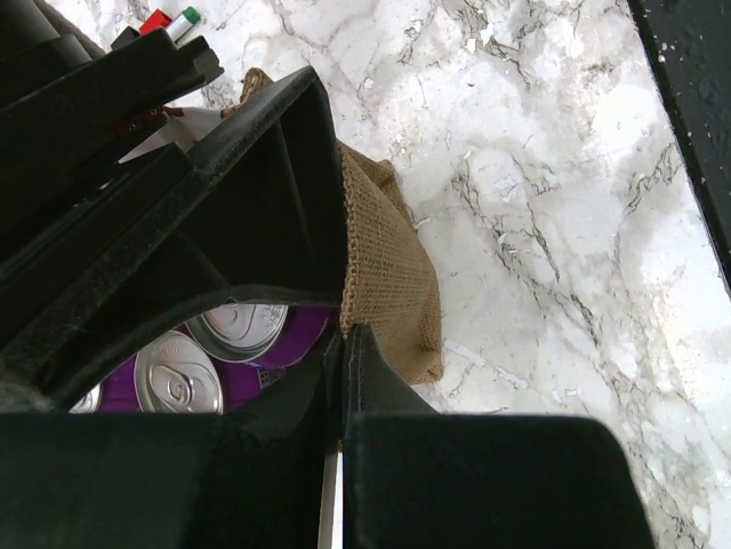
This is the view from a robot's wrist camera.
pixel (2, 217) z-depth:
2.9 in
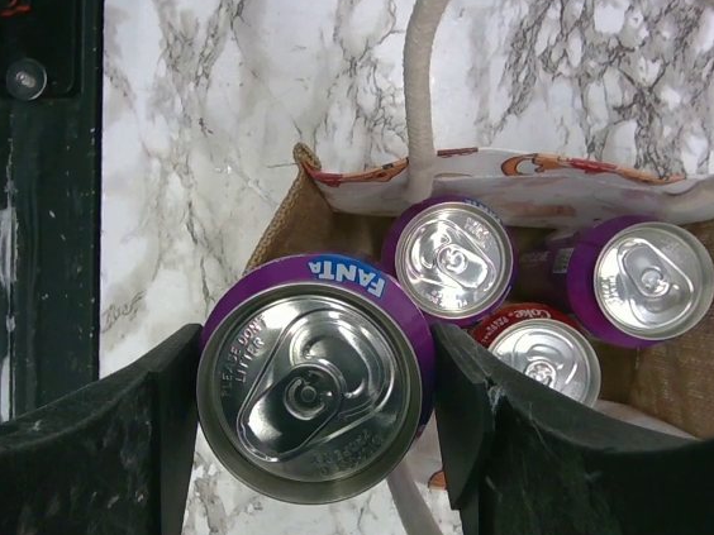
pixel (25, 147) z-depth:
13.9 in
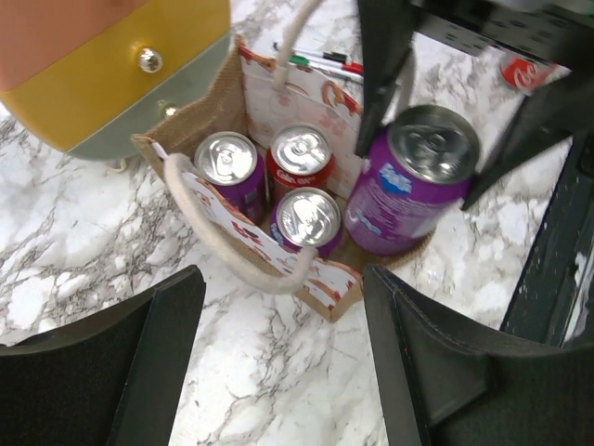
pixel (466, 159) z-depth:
8.0 in
